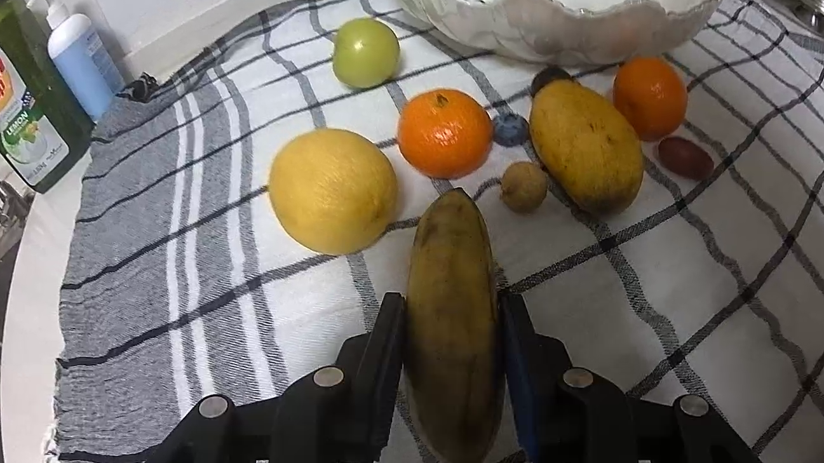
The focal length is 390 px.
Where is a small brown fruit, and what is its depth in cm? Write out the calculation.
Location: (525, 185)
Edges: (524, 161), (524, 213)
Span in pixels = 213 - 161 = 52 px
Physical span ≈ 2.4 cm
Distance = focal length × physical span / span in pixels = 390 × 2.4 / 52 = 18.0 cm
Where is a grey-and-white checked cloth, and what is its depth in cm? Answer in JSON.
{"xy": [723, 291], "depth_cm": 14.6}
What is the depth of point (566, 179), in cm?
17.2
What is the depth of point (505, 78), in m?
0.253
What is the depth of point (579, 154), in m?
0.167
